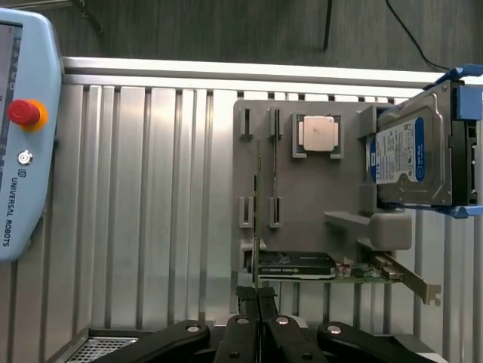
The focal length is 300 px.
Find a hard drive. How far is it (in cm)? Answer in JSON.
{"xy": [419, 154], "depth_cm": 26.8}
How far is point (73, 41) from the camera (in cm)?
122.0
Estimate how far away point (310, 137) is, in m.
0.365
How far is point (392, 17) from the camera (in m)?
1.293
